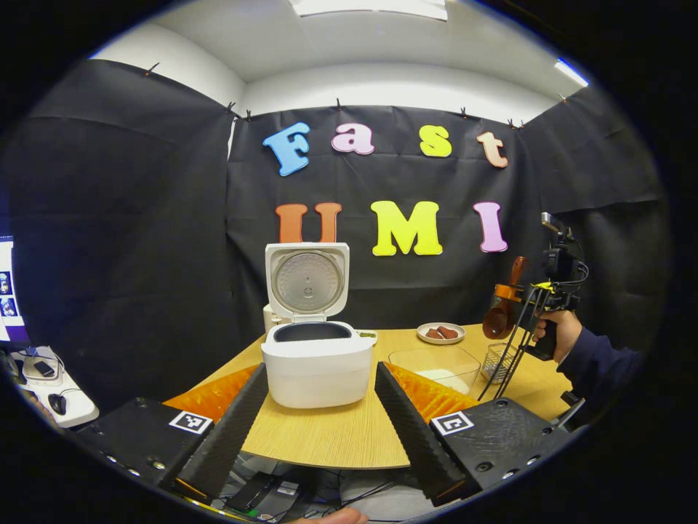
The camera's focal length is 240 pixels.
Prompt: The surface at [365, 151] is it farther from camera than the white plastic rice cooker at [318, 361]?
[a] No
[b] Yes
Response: b

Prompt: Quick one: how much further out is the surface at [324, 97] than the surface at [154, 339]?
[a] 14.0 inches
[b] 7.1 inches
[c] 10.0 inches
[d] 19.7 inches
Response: d

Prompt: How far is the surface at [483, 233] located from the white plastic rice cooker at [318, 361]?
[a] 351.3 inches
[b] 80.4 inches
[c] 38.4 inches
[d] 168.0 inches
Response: c

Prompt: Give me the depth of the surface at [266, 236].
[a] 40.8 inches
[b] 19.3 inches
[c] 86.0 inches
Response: a

